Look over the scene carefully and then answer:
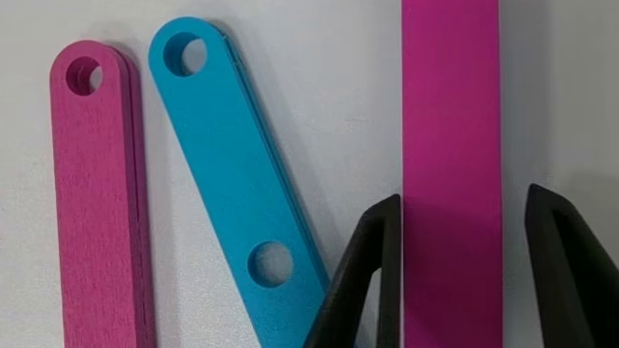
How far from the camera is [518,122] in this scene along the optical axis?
128mm

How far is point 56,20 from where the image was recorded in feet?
0.54

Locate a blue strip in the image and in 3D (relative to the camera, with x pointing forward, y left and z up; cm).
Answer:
[234, 202], at (13.7, 1.6, -0.7)

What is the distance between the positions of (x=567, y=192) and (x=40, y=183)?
12.4 centimetres

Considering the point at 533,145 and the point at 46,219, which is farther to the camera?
the point at 46,219

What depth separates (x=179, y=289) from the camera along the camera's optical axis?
14.6 cm

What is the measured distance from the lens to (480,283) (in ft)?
0.38

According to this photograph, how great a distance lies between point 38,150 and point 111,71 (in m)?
0.03

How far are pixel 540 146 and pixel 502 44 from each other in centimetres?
2.4

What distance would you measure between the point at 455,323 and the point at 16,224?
109 mm

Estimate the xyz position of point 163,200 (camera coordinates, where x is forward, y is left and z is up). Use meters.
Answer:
(0.150, 0.033, -0.007)

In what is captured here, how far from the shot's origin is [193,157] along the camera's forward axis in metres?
0.14

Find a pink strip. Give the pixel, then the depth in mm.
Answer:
[103, 306], 143 mm

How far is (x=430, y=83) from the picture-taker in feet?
0.40

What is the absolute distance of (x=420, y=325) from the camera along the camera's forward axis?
0.12 meters

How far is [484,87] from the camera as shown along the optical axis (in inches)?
4.70

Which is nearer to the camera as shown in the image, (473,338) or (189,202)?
(473,338)

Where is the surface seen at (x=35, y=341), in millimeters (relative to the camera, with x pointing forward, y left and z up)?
(155, 64, -40)

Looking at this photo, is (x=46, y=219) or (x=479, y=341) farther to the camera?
(x=46, y=219)
